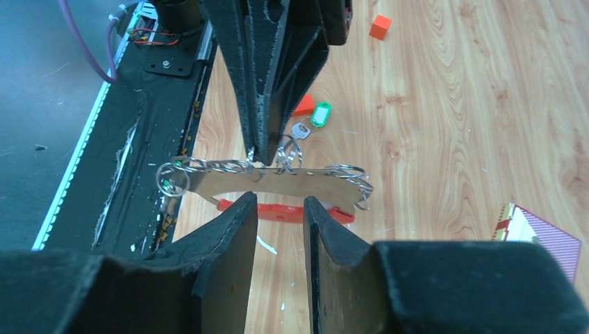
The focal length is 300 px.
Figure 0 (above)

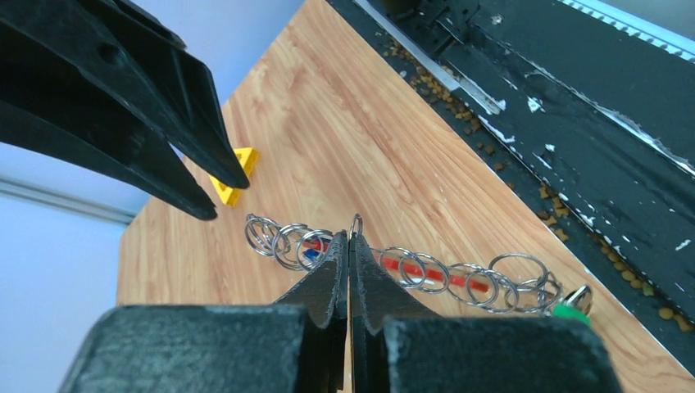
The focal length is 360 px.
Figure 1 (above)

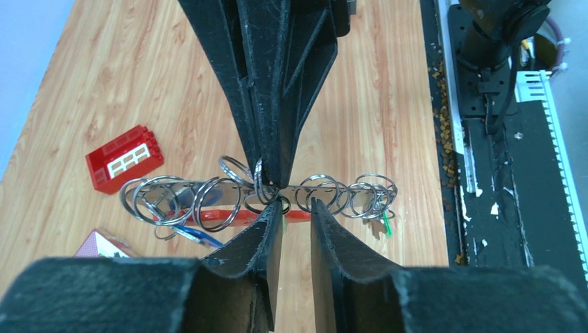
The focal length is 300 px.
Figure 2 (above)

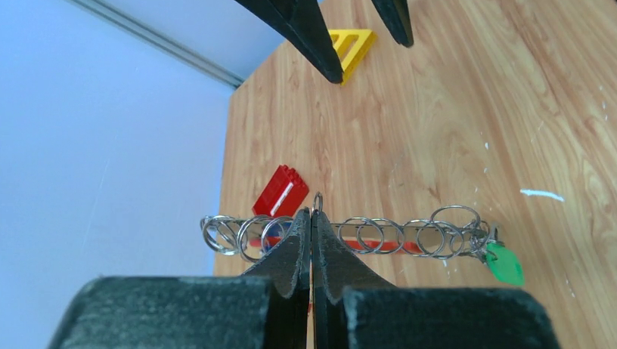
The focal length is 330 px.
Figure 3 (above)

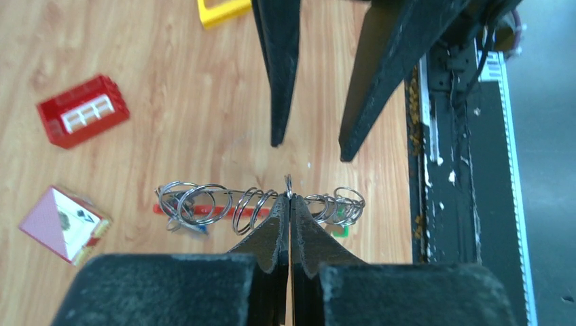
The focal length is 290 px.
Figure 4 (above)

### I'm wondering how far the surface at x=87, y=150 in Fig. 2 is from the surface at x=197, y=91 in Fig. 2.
21.0 centimetres

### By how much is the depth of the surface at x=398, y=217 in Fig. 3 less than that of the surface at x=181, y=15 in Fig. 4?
8.8 centimetres

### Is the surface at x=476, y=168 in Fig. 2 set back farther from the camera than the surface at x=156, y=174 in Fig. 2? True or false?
False

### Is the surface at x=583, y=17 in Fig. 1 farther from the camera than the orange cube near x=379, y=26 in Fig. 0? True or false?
False

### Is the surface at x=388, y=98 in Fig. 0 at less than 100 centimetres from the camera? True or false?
True

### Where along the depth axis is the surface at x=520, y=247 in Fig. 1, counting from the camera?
26.7 centimetres

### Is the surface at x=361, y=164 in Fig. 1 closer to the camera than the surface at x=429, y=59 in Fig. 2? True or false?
True

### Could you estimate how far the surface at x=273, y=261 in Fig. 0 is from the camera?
35.2 centimetres

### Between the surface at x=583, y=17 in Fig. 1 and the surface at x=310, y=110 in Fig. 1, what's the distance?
33.3 centimetres

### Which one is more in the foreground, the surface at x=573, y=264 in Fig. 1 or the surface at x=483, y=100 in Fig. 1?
The surface at x=573, y=264 in Fig. 1

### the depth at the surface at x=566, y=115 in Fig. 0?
47.3 centimetres

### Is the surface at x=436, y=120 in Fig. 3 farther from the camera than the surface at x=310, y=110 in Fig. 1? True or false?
False

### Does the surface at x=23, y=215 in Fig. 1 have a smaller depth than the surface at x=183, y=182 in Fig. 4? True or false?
False

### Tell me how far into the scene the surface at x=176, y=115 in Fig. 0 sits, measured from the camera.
41.5 centimetres

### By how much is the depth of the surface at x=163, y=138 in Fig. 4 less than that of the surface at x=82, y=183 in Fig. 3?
17.3 centimetres

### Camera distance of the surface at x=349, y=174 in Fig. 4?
40.4 centimetres

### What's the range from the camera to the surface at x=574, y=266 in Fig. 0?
35.8 centimetres

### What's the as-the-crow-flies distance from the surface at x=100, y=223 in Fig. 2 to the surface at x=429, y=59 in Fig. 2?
56.8 centimetres

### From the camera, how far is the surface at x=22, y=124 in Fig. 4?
42.5 centimetres

